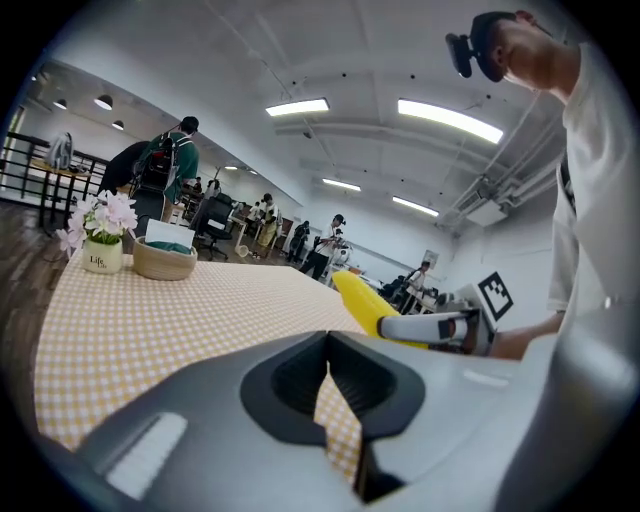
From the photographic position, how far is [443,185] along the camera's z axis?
284.2 cm

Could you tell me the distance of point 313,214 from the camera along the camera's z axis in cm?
559.4

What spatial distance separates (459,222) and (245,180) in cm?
783.7

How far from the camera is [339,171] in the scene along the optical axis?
4486mm

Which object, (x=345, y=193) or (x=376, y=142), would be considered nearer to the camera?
(x=376, y=142)

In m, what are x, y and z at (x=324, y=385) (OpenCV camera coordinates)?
(0.002, 0.270, 0.256)

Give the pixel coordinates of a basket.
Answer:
[164, 260]

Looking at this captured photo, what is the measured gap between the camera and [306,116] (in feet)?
8.917

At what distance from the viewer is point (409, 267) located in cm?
450.5

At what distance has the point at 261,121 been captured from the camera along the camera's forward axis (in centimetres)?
290.1

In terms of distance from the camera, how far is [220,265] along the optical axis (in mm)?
621

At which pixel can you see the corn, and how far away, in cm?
(362, 303), 17.5 cm

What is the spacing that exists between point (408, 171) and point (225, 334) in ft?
13.905

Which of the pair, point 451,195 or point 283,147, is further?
point 283,147

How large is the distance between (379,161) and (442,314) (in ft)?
13.541

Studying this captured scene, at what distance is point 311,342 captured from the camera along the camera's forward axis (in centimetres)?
9.0

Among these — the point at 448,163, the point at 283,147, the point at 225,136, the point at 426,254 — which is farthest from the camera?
the point at 426,254

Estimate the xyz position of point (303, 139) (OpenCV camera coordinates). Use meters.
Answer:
(-0.545, -3.168, 3.503)

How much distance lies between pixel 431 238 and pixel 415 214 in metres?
0.945
